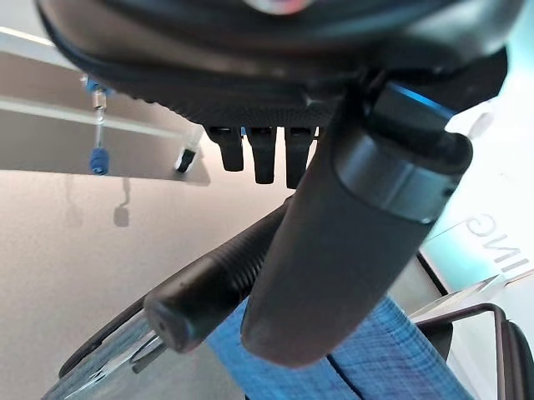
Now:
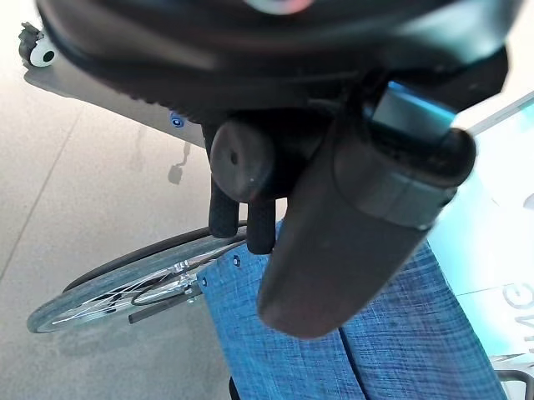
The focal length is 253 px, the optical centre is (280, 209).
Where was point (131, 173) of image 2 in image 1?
[71, 231]
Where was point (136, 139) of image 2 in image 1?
[65, 192]
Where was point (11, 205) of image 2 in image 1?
out of view
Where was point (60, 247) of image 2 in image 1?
[20, 336]
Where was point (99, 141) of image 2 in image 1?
[24, 208]
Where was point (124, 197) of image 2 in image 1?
[72, 260]
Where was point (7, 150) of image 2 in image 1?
out of view
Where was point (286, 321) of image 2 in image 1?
on the gripper
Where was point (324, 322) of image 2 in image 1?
on the gripper
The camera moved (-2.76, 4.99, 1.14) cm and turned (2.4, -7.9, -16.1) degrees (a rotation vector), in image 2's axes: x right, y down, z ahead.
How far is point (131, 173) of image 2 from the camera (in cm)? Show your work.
Match in image 1: (71, 231)
Lens distortion: small
Corrected for the turn = (71, 231) rotated by (-2.4, 7.9, 16.1) degrees = (124, 190)
Shift in y = 190 - 173 = 17 px
Pixels from centre = 190 - 209 = -19 px
Depth = (focal length × move down - pixels from centre × move ahead) / shift = (253 × 4.99 - (-19) × 1.14) / 17 = (1262.47 - (-21.66)) / 17 = 1284.13 / 17 = 75.5 cm
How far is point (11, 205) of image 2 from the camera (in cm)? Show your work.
Match in image 1: out of view, so can't triangulate
Estimated depth ≈ 53.4 cm
